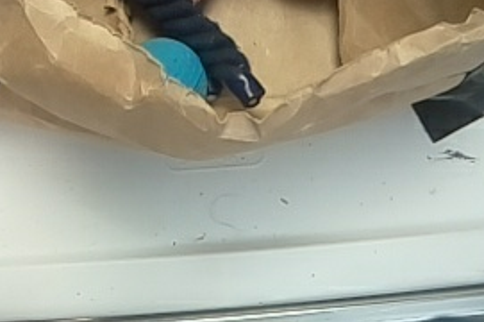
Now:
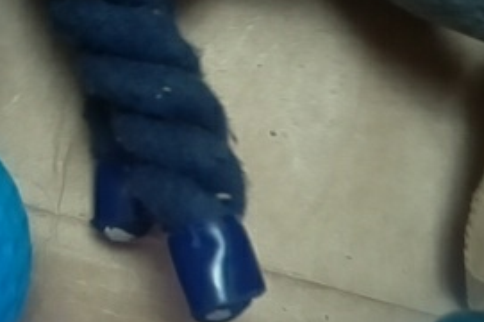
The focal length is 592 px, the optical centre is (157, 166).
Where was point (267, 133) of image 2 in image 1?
[252, 44]
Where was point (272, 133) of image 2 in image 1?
[254, 43]
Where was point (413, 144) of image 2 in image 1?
[312, 28]
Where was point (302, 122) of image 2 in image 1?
[264, 35]
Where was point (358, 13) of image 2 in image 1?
out of view
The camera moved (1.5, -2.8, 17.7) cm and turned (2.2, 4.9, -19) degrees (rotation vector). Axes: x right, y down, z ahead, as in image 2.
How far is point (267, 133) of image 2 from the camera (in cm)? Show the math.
In image 1: (252, 44)
Lens distortion: small
With the camera's turn undone = (252, 44) rotated by (-2.2, -4.9, 19) degrees = (231, 97)
Parallax in x = 231 - 267 = -36 px
Pixels from centre = 231 - 157 = 74 px
Depth = (focal length * move right - pixels from centre * move ahead) / parallax = (592 * 1.5 - 74 * 17.7) / (-36) = (888 - 1309.8) / (-36) = -421.8 / (-36) = 11.7 cm
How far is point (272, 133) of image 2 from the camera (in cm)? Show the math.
In image 1: (254, 43)
Lens distortion: small
With the camera's turn undone = (254, 43) rotated by (-2.2, -4.9, 19) degrees = (233, 97)
Parallax in x = 233 - 272 = -39 px
Pixels from centre = 233 - 157 = 76 px
Depth = (focal length * move right - pixels from centre * move ahead) / parallax = (592 * 1.5 - 76 * 17.7) / (-39) = (888 - 1345.2) / (-39) = -457.2 / (-39) = 11.7 cm
